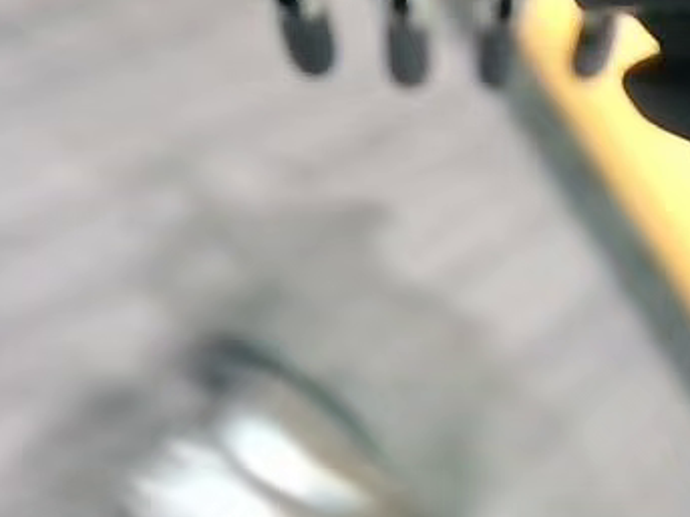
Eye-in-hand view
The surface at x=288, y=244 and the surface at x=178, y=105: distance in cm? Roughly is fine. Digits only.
17
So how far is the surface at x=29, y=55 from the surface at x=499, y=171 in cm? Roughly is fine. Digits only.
47
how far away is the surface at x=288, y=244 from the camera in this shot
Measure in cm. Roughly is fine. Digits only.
60
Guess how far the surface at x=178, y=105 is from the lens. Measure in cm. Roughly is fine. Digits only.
61
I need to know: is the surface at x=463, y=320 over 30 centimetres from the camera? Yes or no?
Yes
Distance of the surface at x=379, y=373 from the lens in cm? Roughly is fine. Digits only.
59
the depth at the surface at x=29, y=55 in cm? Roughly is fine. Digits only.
59
